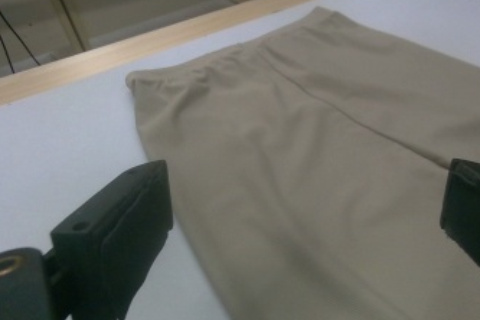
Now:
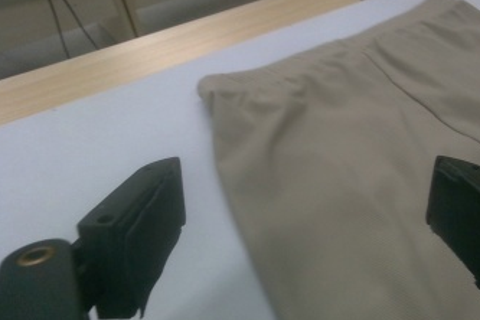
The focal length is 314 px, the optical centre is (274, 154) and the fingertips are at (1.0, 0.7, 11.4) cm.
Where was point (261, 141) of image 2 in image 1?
[171, 111]
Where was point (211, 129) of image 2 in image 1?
[134, 107]
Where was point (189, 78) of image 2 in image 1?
[121, 76]
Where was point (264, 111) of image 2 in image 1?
[174, 92]
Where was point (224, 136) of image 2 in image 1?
[142, 110]
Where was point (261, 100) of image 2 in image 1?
[173, 84]
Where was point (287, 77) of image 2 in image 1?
[194, 69]
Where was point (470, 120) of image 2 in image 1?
[328, 90]
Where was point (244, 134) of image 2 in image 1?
[158, 108]
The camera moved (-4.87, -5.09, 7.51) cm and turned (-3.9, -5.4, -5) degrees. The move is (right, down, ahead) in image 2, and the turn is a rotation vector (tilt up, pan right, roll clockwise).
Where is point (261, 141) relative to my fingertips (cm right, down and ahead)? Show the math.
In image 1: (171, 111)
Lens distortion: small
Corrected for the turn = (171, 111) rotated by (3.9, 5.4, 5) degrees = (207, 83)
Disparity in y = 83 - 141 = -58 px
Pixels from centre = 83 - 154 = -71 px
Depth = (focal length * move down - pixels from centre * move ahead) / disparity = (314 * (-5.09) - (-71) * 7.51) / (-58) = (-1598.26 - (-533.21)) / (-58) = -1065.05 / (-58) = 18.4 cm
Right of the camera = (x - centre x) * depth / focal length = (261 - 274) * 18.4 / 314 = -0.8 cm
Down from the camera = (y - centre y) * depth / focal length = (141 - 154) * 18.4 / 314 = -0.8 cm
Offset = (right, down, depth) - fingertips = (-0.8, -0.8, 18.4) - (1.0, 0.7, 11.4) = (-1.8, -1.5, 7.0) cm
If I closed now, would that point be between the fingertips? no
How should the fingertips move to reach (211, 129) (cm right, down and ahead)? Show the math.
In image 1: (134, 107)
Lens distortion: small
Corrected for the turn = (134, 107) rotated by (3.9, 5.4, 5) degrees = (172, 76)
Disparity in y = 76 - 129 = -53 px
Pixels from centre = 76 - 154 = -78 px
Depth = (focal length * move down - pixels from centre * move ahead) / disparity = (314 * (-5.09) - (-78) * 7.51) / (-53) = (-1598.26 - (-585.78)) / (-53) = -1012.48 / (-53) = 19.1 cm
Right of the camera = (x - centre x) * depth / focal length = (211 - 274) * 19.1 / 314 = -3.8 cm
Down from the camera = (y - centre y) * depth / focal length = (129 - 154) * 19.1 / 314 = -1.5 cm
Offset = (right, down, depth) - fingertips = (-3.8, -1.5, 19.1) - (1.0, 0.7, 11.4) = (-4.8, -2.2, 7.7) cm
If I closed now, would that point be between the fingertips? no
